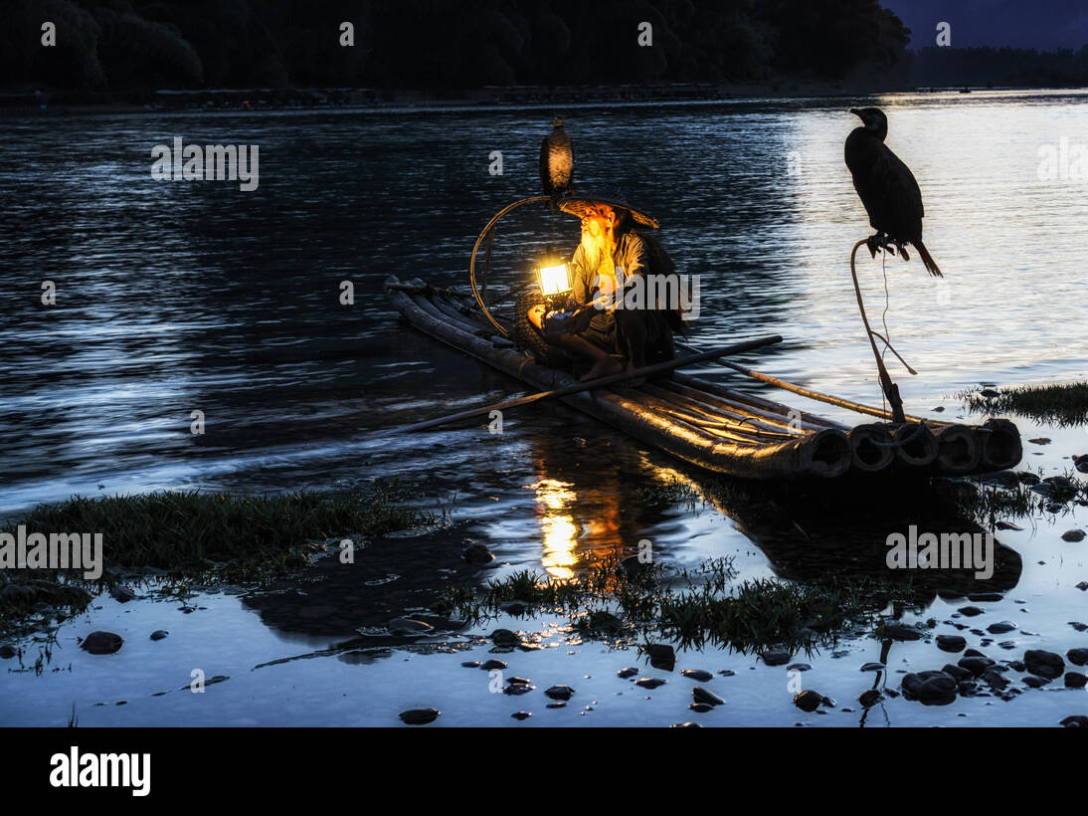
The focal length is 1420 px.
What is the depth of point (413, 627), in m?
7.926
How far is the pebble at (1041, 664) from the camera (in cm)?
716.8
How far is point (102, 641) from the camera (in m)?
7.695
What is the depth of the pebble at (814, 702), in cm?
688.7
